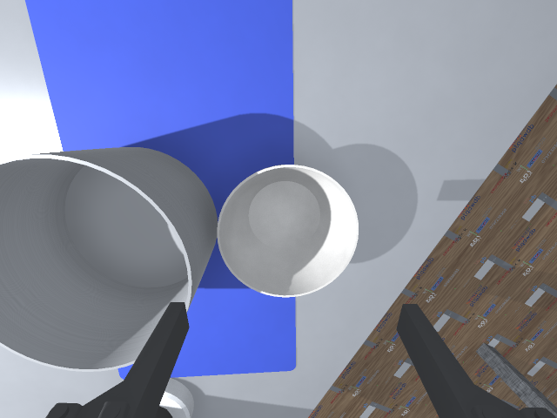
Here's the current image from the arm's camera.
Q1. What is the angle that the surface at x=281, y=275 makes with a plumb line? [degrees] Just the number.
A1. 21

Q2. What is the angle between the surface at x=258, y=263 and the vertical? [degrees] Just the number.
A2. 24

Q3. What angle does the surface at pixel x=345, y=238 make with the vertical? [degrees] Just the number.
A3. 15

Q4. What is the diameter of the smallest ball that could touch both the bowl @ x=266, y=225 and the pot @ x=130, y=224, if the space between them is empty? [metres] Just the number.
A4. 0.009

